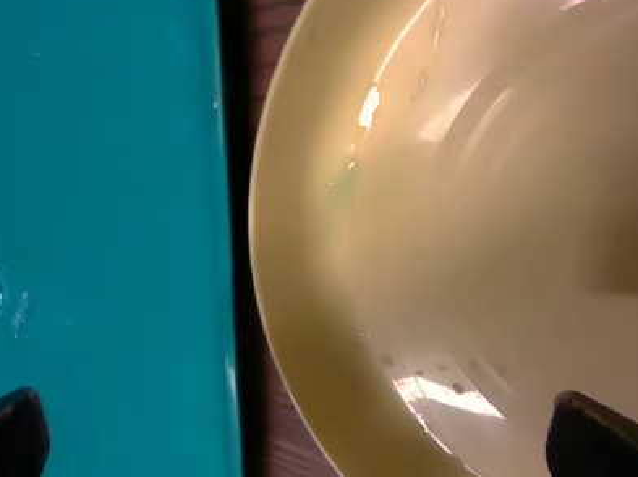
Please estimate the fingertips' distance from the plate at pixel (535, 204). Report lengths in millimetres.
Close to 72 mm.
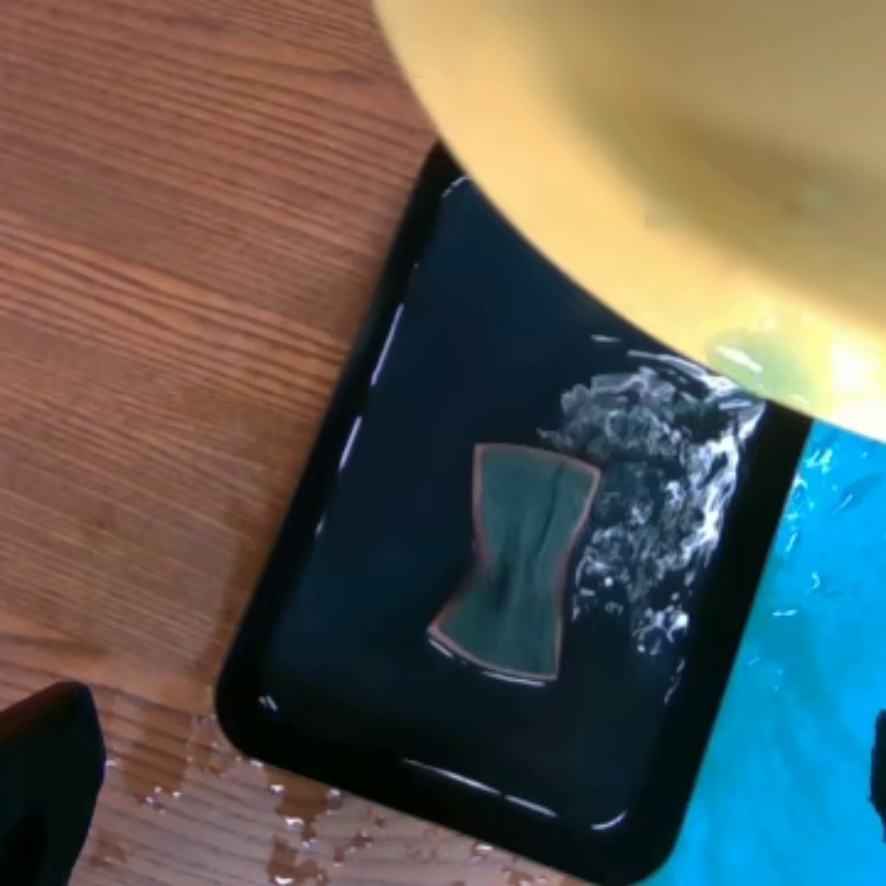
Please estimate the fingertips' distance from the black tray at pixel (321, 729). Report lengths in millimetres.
Close to 267 mm.
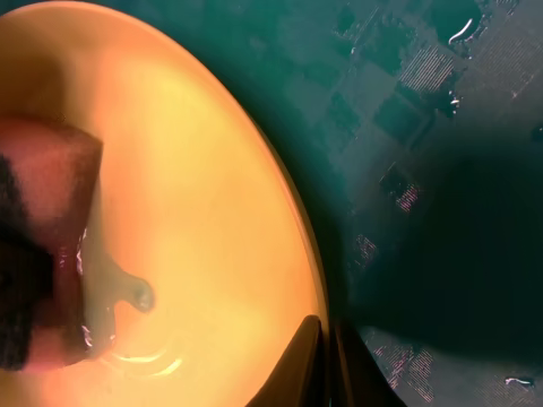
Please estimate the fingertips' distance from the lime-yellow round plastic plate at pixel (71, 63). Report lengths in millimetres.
Close to 126 mm.
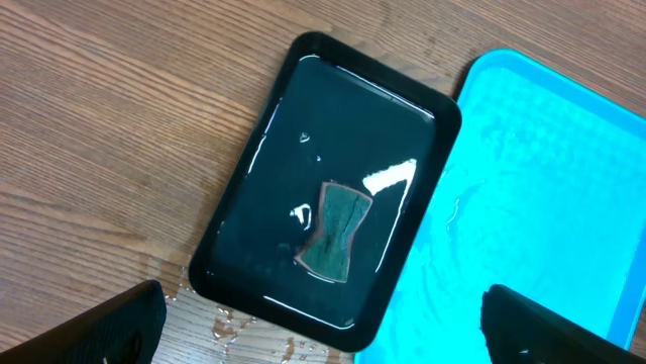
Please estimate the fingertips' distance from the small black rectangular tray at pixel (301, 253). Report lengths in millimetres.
Close to 235 mm.
